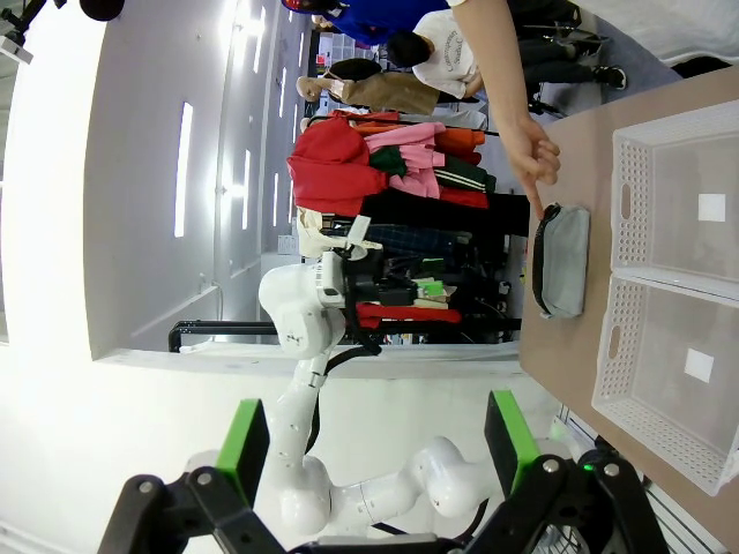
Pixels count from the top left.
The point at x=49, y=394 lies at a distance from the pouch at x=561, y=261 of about 2.42 meters.
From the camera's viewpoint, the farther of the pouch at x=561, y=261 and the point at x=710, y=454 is the pouch at x=561, y=261.
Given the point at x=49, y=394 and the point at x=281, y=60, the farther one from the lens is the point at x=281, y=60.
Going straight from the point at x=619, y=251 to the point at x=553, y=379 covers 0.39 meters.
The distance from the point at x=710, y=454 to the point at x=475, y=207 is 1.60 meters.
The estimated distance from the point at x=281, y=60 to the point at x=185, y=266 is 3.84 meters.
